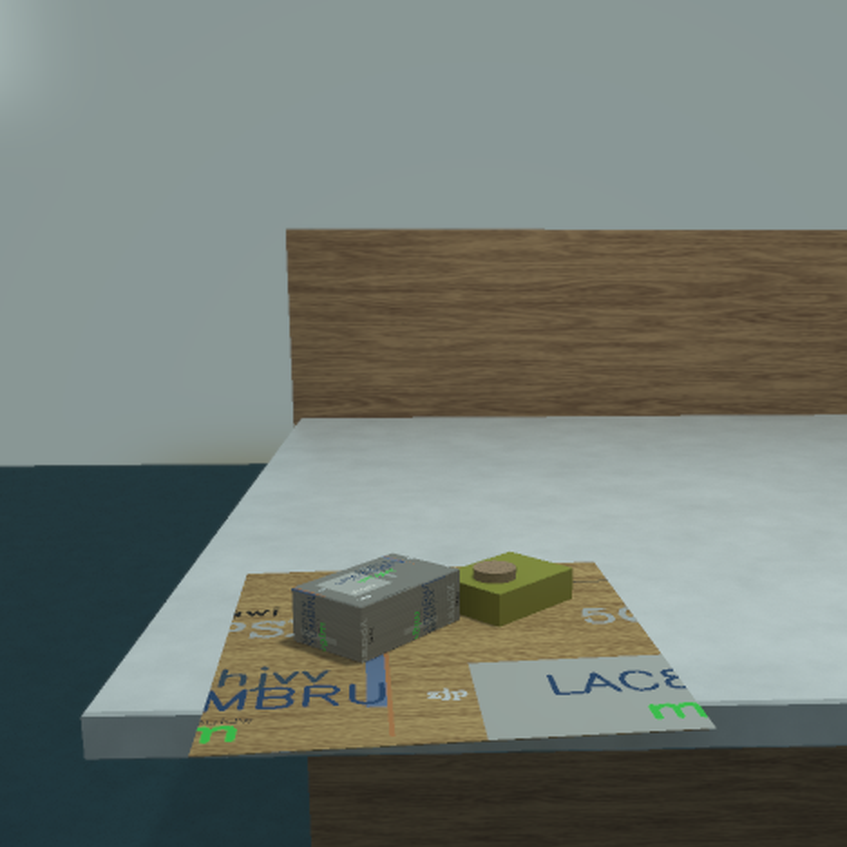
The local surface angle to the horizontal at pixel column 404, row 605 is 90 deg.
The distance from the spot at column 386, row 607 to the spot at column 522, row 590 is 11 cm.
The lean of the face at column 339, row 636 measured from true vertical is 0 deg.
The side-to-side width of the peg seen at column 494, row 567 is 3 cm.
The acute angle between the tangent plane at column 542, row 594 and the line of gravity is 0 deg.
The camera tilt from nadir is 80 deg.
